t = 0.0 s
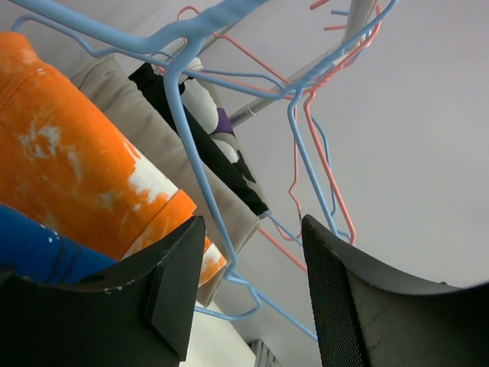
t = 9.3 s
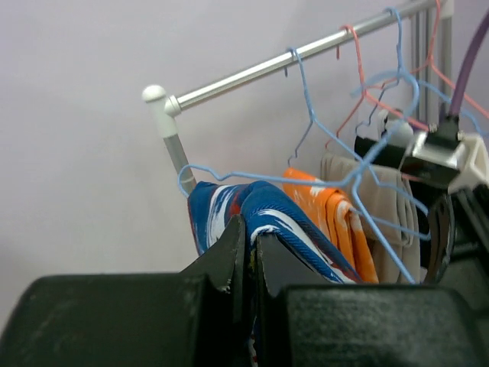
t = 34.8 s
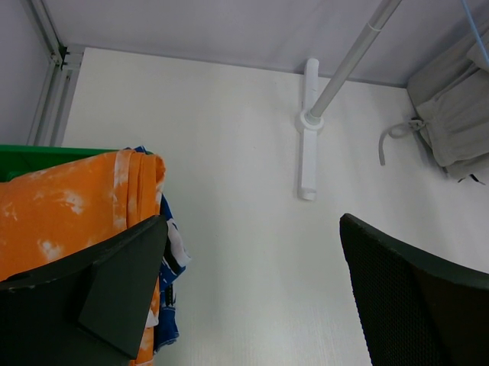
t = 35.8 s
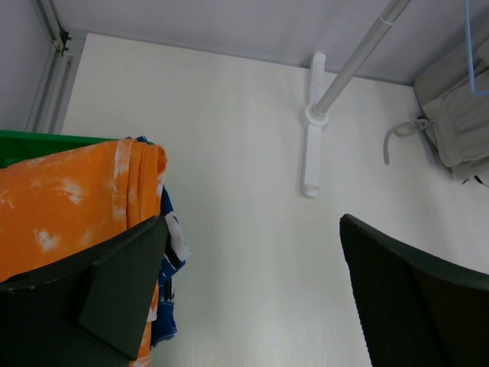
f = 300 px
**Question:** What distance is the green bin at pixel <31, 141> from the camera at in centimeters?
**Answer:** 42.7 cm

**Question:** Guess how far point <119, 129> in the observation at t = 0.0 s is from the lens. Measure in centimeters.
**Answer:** 30.6 cm

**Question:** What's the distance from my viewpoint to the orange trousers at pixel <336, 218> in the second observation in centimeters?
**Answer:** 44.3 cm

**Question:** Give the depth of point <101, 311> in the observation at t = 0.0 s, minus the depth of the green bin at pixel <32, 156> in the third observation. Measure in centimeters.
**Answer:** -38.7 cm

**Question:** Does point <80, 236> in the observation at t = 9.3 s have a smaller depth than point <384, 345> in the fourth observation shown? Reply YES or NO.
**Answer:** NO

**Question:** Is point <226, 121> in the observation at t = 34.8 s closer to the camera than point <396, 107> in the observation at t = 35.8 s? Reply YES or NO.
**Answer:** YES

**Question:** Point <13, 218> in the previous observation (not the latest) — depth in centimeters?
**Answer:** 35.5 cm

